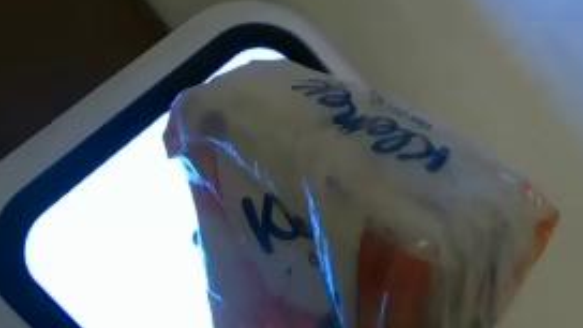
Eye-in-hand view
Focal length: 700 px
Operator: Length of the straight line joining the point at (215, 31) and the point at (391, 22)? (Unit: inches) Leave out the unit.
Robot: 2.5
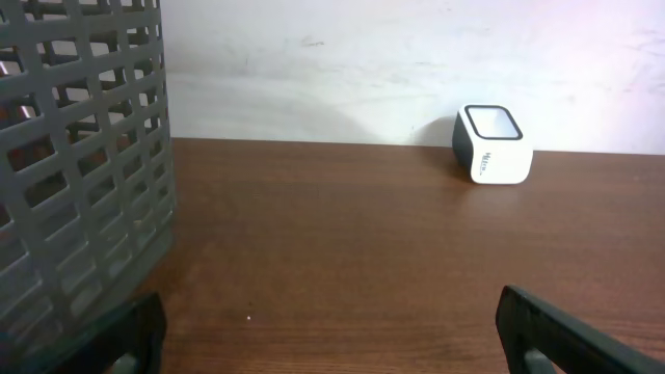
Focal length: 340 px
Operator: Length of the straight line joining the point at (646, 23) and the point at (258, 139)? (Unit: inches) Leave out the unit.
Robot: 25.9
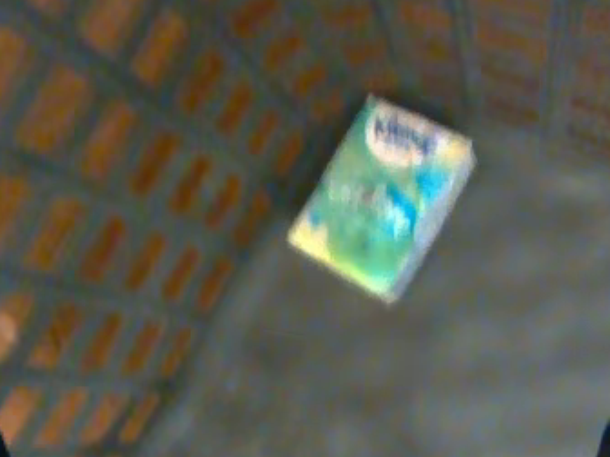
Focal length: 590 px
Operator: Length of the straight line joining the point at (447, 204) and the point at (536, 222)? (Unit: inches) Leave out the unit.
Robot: 1.6
